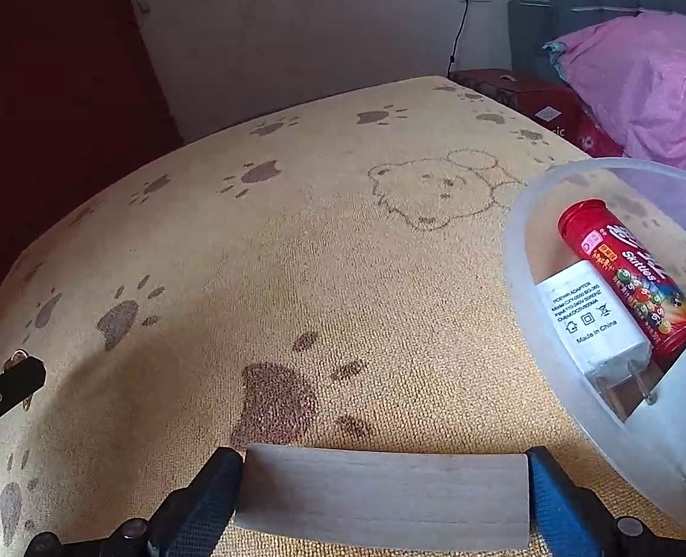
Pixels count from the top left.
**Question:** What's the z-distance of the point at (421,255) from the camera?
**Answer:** 19.3cm

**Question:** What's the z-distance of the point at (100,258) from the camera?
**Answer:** 30.4cm

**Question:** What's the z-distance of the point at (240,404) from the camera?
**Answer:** 15.0cm

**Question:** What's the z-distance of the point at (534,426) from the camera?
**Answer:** 11.3cm

